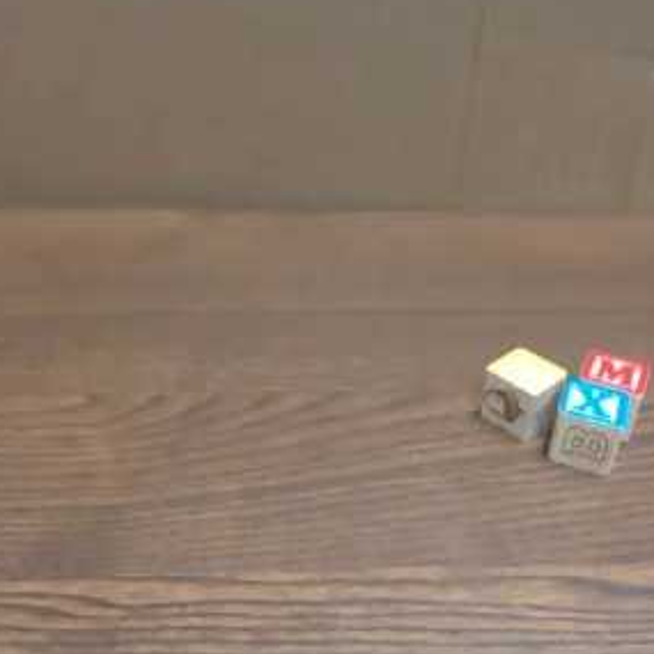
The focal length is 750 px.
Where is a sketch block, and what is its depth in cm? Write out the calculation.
Position in the image: (524, 377)
Edge pixels: (503, 427), (538, 357)
Size in pixels = √((538 − 503)² + (427 − 357)²) = 78 px
True size ≈ 3.9 cm
Depth = focal length × true size / size in pixels = 750 × 3.9 / 78 = 37.5 cm
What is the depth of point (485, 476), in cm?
35.2
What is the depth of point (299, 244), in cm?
56.3
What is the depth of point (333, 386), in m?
0.410
